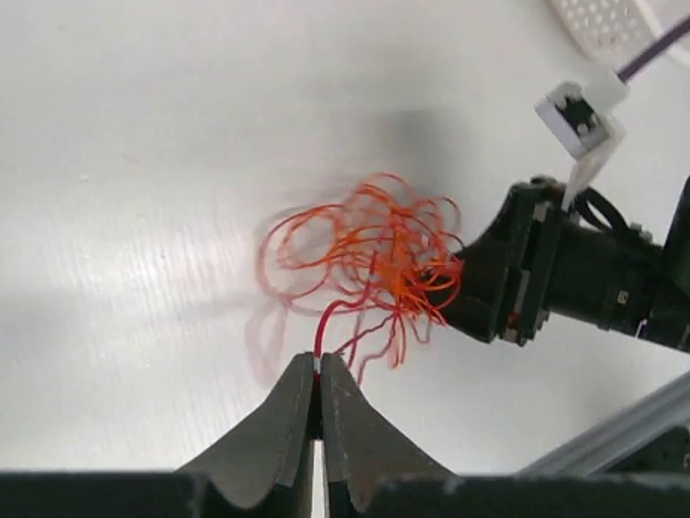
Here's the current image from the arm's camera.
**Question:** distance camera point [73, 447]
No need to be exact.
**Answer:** 33 centimeters.

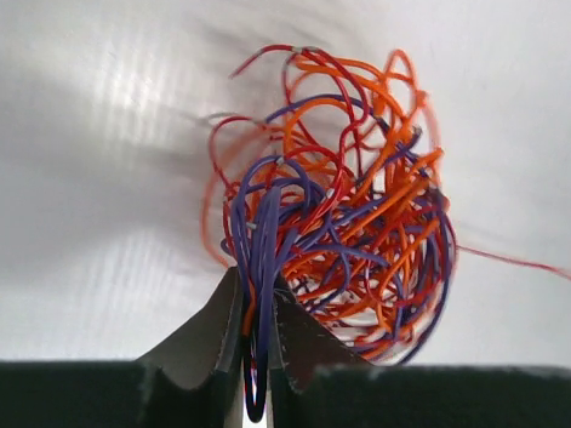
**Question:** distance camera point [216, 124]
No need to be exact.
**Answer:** 17 centimeters.

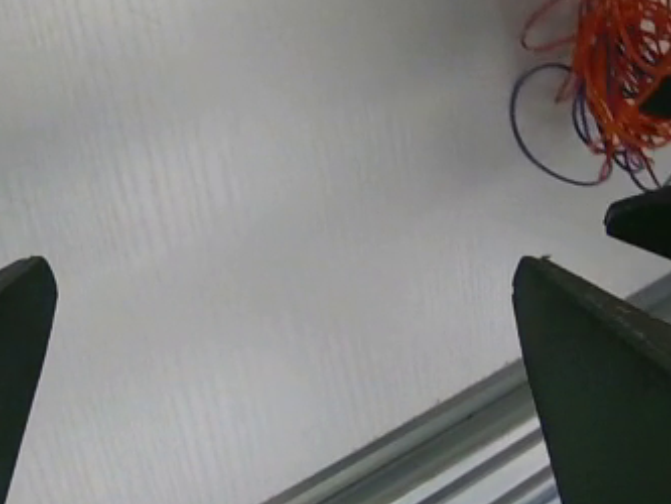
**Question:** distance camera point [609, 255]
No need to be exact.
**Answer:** 42 centimeters.

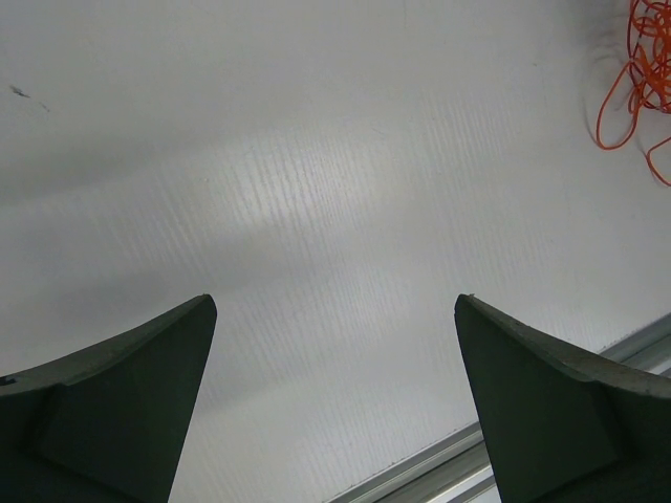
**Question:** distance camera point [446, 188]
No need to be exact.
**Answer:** 26 centimeters.

